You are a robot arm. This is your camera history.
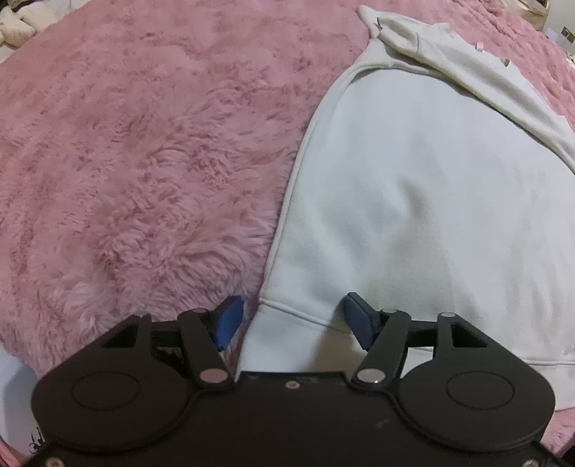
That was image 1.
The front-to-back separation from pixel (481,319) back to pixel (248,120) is 4 cm.
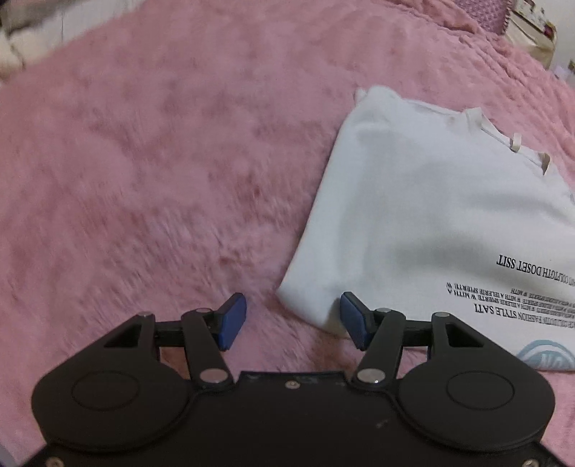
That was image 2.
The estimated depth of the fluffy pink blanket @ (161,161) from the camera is 19 cm.
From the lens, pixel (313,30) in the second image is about 39 cm away.
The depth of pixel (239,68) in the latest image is 28 cm.
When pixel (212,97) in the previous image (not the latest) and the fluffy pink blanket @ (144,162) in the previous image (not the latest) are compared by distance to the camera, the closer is the fluffy pink blanket @ (144,162) in the previous image (not the latest).
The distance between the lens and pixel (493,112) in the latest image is 32 cm.
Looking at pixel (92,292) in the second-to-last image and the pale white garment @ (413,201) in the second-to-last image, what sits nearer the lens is pixel (92,292) in the second-to-last image.
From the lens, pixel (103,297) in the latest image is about 13 cm away.
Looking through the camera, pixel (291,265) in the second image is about 15 cm away.
